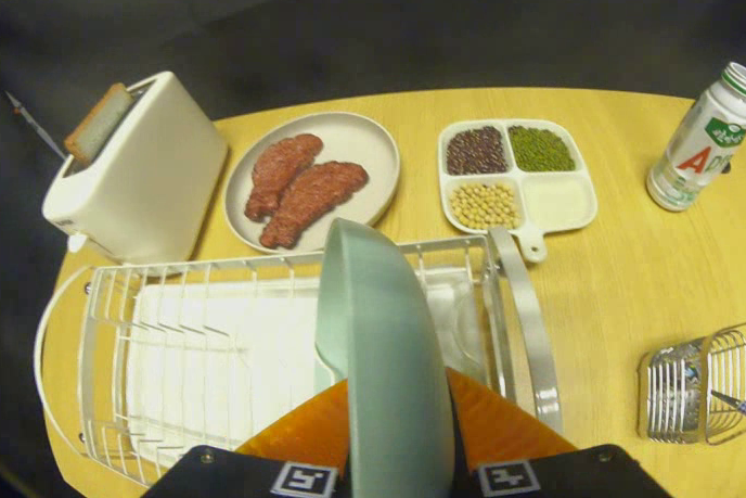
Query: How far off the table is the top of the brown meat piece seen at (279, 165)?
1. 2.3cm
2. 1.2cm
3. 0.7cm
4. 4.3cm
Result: 1
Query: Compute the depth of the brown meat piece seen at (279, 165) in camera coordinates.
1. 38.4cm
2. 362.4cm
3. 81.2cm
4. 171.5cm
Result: 1
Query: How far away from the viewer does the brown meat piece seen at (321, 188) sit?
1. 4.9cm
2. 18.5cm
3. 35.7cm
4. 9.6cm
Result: 3
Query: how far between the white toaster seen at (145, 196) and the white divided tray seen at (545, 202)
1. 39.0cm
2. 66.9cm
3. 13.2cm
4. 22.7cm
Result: 1
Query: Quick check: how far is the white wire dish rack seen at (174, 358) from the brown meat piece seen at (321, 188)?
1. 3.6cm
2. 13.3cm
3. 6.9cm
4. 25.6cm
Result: 4
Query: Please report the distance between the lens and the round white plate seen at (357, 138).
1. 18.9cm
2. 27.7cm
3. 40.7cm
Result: 3
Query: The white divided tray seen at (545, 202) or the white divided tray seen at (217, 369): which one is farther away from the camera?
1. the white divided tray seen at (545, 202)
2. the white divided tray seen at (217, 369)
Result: 1
